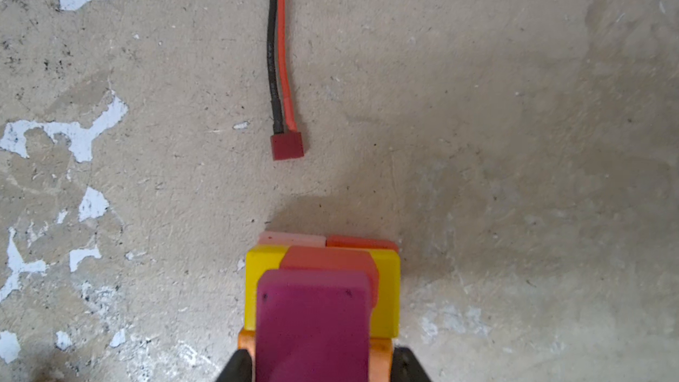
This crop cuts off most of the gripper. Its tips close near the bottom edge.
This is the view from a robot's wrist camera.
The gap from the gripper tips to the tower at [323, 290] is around 0.022 m.
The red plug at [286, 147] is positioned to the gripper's left.
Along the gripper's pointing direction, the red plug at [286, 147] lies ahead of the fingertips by 0.085 m.
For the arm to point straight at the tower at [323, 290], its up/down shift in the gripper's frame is 0.021 m up.
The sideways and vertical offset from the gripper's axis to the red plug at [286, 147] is 0.012 m left and 0.021 m up.
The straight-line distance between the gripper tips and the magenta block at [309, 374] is 0.006 m.
